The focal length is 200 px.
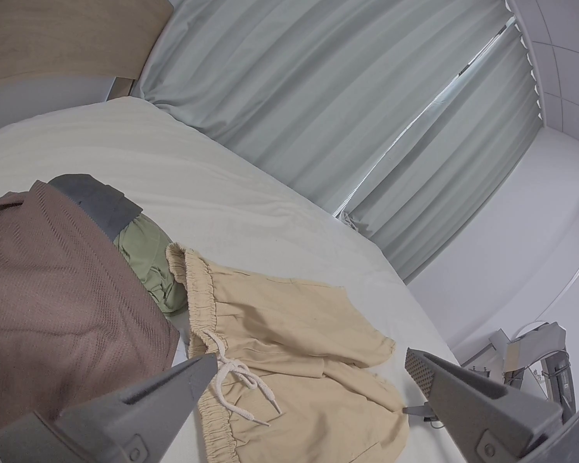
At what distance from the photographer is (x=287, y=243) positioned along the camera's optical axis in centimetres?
57.5

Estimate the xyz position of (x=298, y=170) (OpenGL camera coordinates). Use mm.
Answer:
(52, 374, -1211)

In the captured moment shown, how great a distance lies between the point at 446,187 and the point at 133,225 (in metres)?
2.013

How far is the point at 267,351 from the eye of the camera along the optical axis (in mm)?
232

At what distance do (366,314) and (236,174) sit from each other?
0.684 metres

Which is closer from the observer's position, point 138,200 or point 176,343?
point 176,343

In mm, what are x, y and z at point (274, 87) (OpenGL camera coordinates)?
(-91, 755, -942)

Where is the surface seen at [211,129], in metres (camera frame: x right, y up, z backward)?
(-0.405, 0.531, -0.962)

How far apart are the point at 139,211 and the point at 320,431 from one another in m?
0.399

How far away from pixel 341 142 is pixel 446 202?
1.130 metres

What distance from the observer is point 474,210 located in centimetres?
158.0

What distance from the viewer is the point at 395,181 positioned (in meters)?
1.296

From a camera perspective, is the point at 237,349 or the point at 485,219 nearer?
the point at 237,349

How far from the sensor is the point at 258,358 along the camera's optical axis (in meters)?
0.222

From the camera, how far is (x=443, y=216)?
1.554m

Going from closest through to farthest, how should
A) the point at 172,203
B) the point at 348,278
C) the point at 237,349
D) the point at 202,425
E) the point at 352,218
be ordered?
1. the point at 202,425
2. the point at 237,349
3. the point at 172,203
4. the point at 348,278
5. the point at 352,218

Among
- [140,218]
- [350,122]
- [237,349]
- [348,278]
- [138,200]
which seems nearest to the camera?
[237,349]

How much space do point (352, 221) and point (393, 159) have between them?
1.788ft

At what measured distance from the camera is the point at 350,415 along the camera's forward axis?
0.706 ft

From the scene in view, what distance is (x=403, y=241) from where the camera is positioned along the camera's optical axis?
1653mm

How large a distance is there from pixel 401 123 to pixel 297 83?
0.690 metres

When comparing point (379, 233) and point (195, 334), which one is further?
point (379, 233)

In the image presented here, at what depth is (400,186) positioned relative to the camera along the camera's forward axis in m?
1.333
